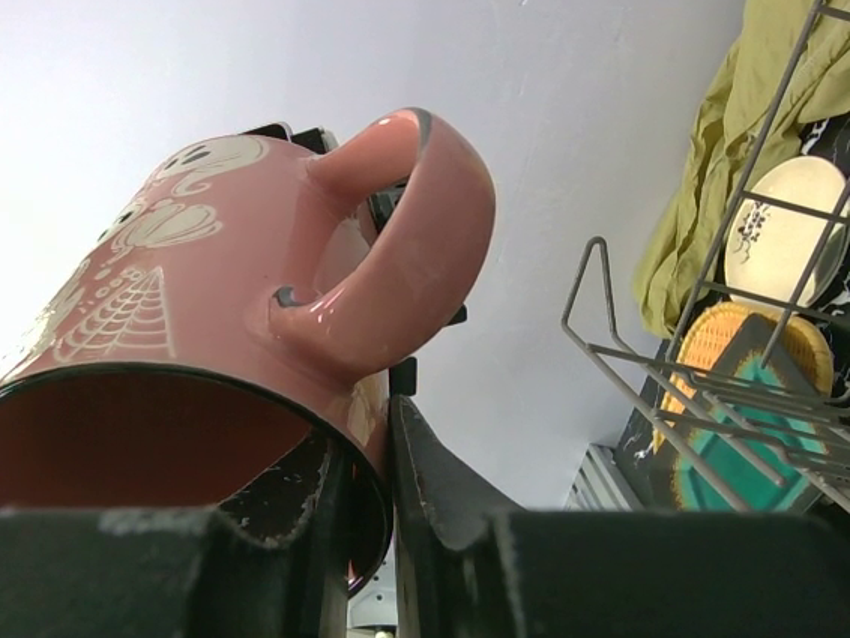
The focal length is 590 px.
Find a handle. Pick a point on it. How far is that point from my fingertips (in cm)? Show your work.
Where the fingertips would meet: pixel (368, 402), depth ≈ 14.9 cm
Handle: pixel (418, 273), depth ≈ 9.8 cm
Ahead = object depth − fingertip depth = 9.8 − 14.9 = -5.1 cm
Right of the fingertips ≈ 0.9 cm
Down from the fingertips ≈ -2.8 cm
Total distance = √(ahead² + right² + down²) = √((-5.1)² + 0.9² + (-2.8)²) = 5.9 cm
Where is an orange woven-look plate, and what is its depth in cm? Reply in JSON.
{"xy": [715, 328], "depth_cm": 59.5}
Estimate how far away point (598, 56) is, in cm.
68.9
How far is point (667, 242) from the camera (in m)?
0.723
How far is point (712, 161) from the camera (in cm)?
68.2
